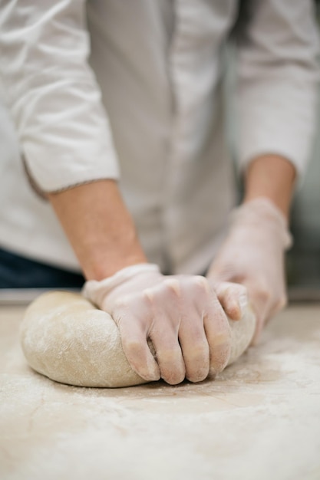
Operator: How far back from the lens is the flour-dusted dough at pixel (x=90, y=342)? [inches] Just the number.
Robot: 40.9
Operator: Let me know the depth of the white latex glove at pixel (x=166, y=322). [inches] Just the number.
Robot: 40.2
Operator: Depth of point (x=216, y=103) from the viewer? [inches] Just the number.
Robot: 59.6
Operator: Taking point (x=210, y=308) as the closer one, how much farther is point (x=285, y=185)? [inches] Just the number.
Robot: 14.1
